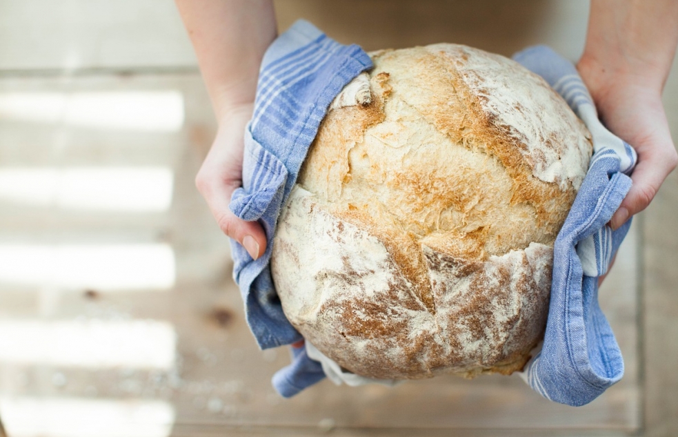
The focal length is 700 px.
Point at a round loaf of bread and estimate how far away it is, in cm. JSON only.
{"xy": [431, 215], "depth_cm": 49.5}
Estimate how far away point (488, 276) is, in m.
0.492
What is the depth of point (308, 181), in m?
0.528
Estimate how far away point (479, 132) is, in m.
0.499
